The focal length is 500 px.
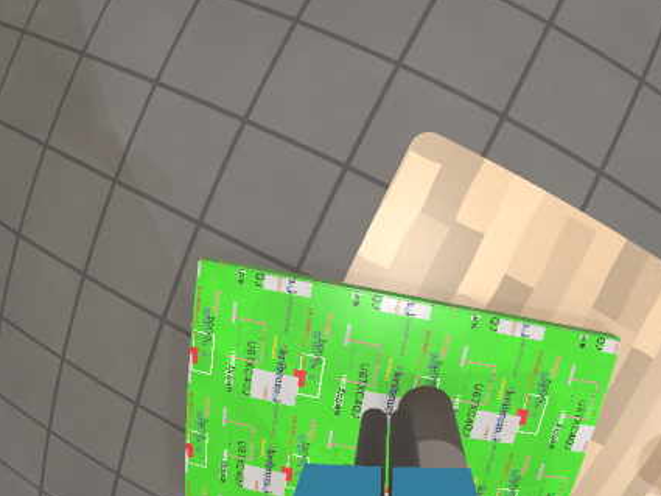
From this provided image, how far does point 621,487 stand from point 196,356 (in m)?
0.256

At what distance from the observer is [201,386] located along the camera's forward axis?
253mm

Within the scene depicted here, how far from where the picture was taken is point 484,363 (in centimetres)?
23.1

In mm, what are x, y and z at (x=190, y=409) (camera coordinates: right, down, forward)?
(-77, 85, 255)

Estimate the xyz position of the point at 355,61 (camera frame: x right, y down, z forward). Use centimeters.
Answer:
(1.0, -9.2, 23.8)

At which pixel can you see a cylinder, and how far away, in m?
(434,428), 0.188 m

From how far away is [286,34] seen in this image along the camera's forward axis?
24.1 cm

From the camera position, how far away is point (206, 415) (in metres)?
0.254

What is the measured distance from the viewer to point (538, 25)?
0.223 m

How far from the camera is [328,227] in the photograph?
0.247 m

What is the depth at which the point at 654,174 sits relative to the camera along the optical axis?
0.221 metres

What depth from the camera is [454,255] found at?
24.0 cm

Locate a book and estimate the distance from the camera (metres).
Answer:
[367, 350], 0.238 metres
